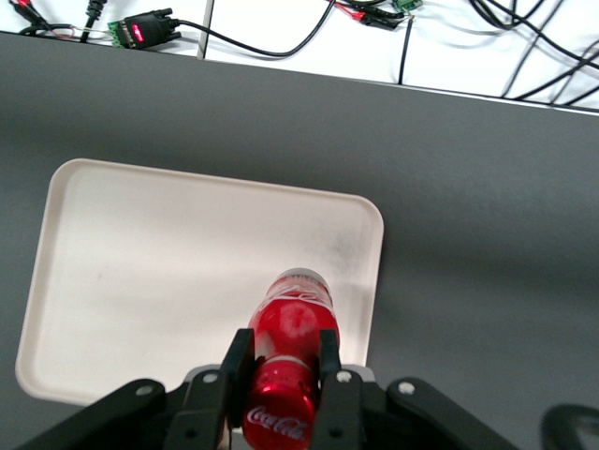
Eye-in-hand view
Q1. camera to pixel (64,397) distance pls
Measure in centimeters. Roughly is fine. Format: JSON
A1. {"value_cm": 40}

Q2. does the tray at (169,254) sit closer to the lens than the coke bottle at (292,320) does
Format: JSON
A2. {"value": false}

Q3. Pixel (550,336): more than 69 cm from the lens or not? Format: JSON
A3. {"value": false}

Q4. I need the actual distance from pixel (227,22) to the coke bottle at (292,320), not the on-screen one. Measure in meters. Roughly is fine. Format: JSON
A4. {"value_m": 0.40}

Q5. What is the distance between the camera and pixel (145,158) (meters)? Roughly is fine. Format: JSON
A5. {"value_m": 0.41}

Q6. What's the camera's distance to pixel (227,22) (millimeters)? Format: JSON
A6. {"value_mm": 422}

